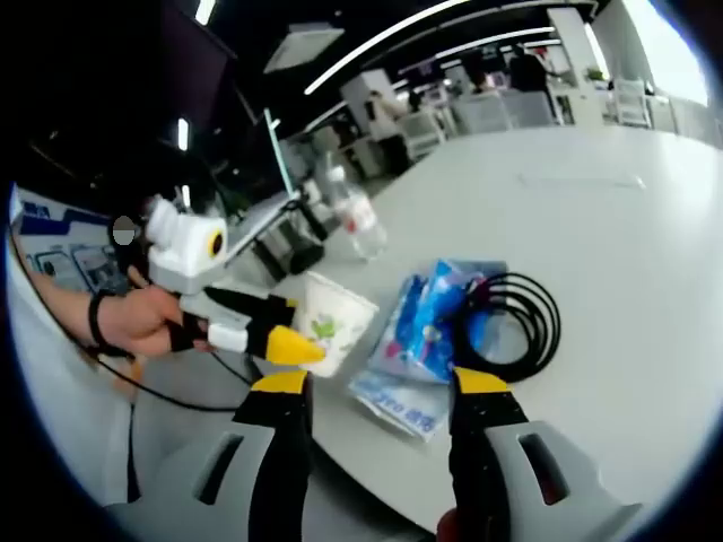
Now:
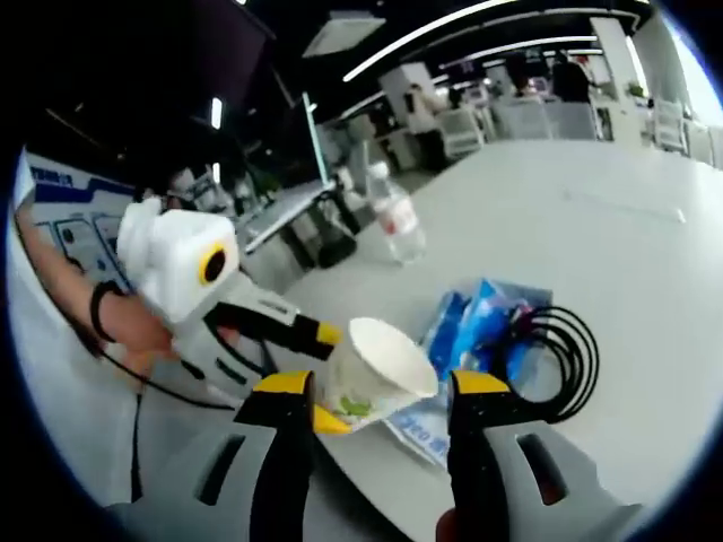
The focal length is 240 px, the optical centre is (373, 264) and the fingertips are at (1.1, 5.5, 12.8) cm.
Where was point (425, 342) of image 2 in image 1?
[391, 324]
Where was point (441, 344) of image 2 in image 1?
[404, 323]
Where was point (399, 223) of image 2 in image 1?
[358, 220]
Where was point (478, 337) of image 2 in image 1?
[438, 311]
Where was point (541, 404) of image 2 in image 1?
[507, 366]
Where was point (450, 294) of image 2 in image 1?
[410, 279]
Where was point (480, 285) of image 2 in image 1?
[436, 265]
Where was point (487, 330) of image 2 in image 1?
[446, 305]
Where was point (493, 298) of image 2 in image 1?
[449, 275]
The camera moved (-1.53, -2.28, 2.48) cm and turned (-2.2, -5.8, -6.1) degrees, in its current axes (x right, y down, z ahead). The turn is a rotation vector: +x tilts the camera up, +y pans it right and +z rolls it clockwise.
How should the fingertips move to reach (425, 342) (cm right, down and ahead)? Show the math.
In image 1: (391, 324)
Lens distortion: too large to triangulate
Estimated depth ≈ 24.5 cm
Right of the camera ≈ 5.6 cm
Down from the camera ≈ 8.4 cm
Offset = (right, down, depth) − fingertips = (5.6, 8.4, 24.5) − (1.1, 5.5, 12.8) = (4.5, 2.9, 11.7) cm
Between the fingers? no
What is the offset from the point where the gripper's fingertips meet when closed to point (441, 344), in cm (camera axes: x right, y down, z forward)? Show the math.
In image 1: (404, 323)
Lens distortion: too large to triangulate
Estimated depth ≈ 22.2 cm
Right of the camera ≈ 6.7 cm
Down from the camera ≈ 8.0 cm
Offset = (right, down, depth) − fingertips = (6.7, 8.0, 22.2) − (1.1, 5.5, 12.8) = (5.6, 2.5, 9.4) cm
Between the fingers? no
